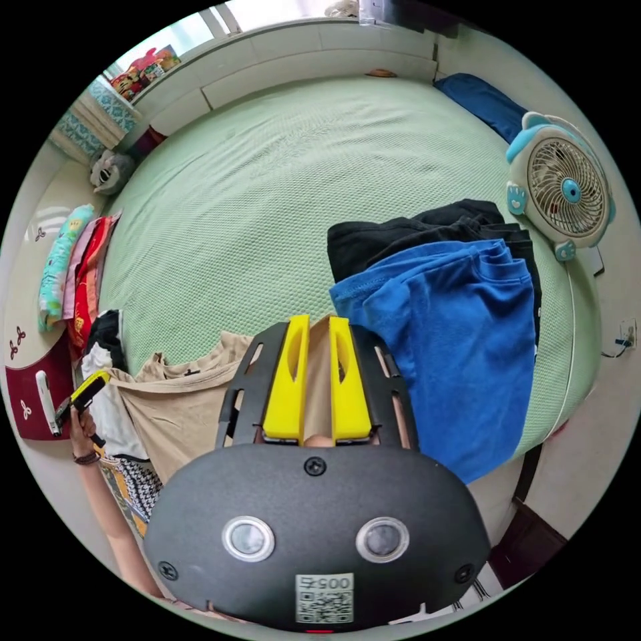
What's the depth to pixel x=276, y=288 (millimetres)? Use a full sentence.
Looking through the camera, pixel x=276, y=288 is about 312 mm away.

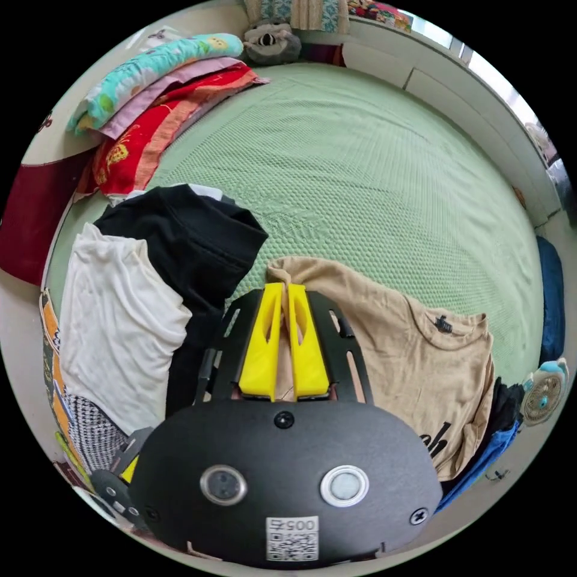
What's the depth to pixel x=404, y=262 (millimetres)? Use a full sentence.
Looking through the camera, pixel x=404, y=262 is about 216 mm away.

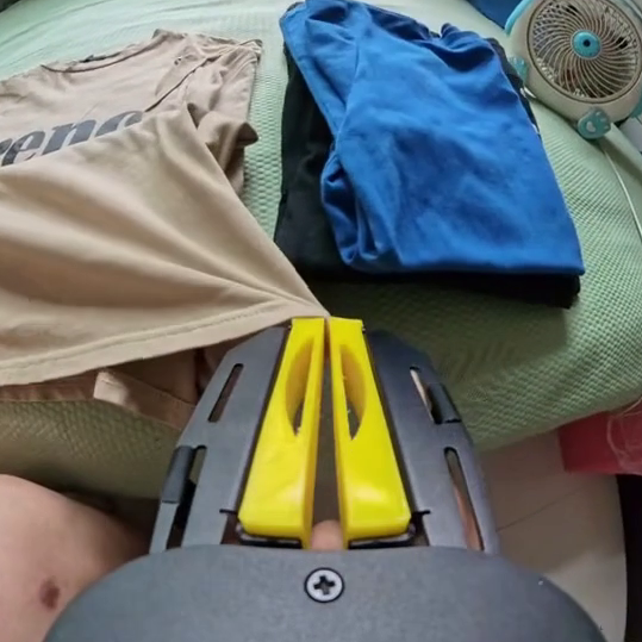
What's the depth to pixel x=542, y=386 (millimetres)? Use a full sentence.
Looking through the camera, pixel x=542, y=386 is about 288 mm away.

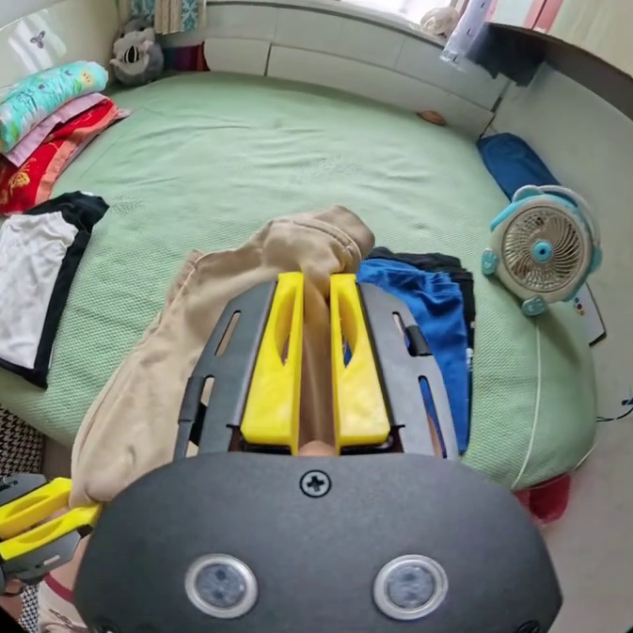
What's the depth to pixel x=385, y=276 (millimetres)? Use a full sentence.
Looking through the camera, pixel x=385, y=276 is about 458 mm away.

